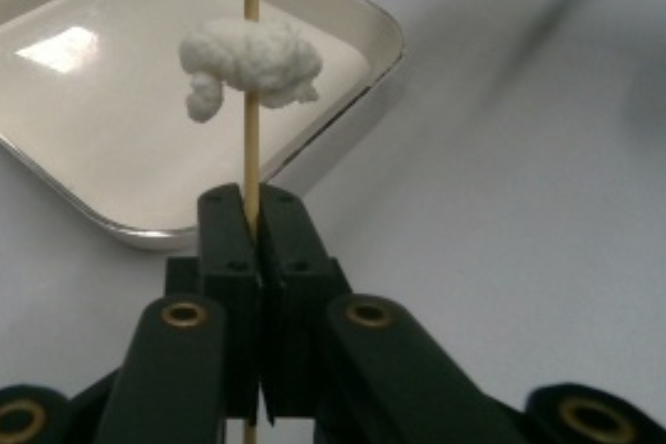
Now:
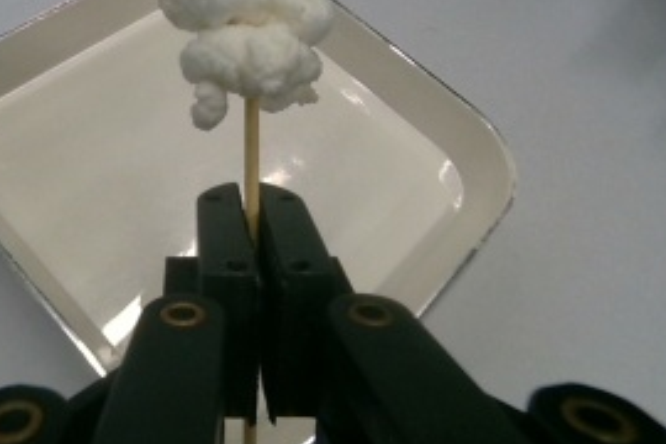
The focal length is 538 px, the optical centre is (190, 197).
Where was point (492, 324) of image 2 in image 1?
[403, 160]
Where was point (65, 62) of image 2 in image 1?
[27, 15]
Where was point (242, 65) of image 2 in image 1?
moved
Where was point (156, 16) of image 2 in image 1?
out of view
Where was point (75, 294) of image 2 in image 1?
[35, 160]
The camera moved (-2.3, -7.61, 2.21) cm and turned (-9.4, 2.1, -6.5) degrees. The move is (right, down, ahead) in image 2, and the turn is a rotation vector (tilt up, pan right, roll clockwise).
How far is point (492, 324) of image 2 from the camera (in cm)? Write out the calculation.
In image 1: (403, 160)
Lens distortion: small
Corrected for the turn = (403, 160) rotated by (9.4, -2.1, 6.5) degrees = (393, 95)
Disparity in y = 95 - 324 = -229 px
Pixels from centre = 95 - 197 = -102 px
Depth = (focal length × move down - pixels from centre × move ahead) / disparity = (538 × (-7.61) - (-102) × 2.21) / (-229) = (-4094.18 - (-225.42)) / (-229) = -3868.76 / (-229) = 16.9 cm
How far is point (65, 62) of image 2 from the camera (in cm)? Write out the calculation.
In image 1: (27, 15)
Lens distortion: small
Corrected for the turn = (27, 15) rotated by (9.4, -2.1, 6.5) degrees = (21, -114)
Disparity in y = -114 - 62 = -176 px
Pixels from centre = -114 - 197 = -311 px
Depth = (focal length × move down - pixels from centre × move ahead) / disparity = (538 × (-7.61) - (-311) × 2.21) / (-176) = (-4094.18 - (-687.31)) / (-176) = -3406.87 / (-176) = 19.4 cm
